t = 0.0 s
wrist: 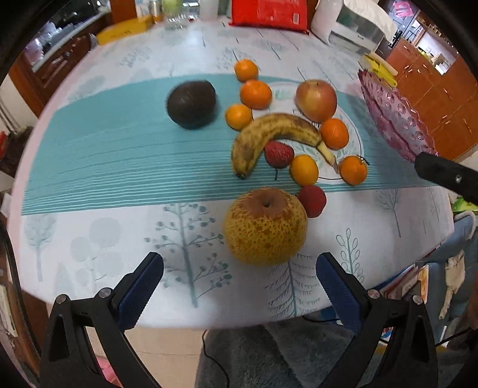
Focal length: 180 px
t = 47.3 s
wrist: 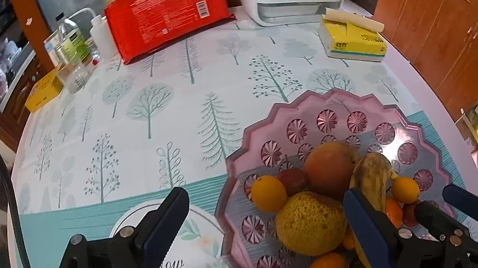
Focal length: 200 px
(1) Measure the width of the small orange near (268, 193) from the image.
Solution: Somewhere near 35 millimetres.
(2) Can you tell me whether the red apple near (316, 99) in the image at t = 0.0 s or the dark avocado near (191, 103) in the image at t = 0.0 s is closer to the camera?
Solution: Should be the dark avocado.
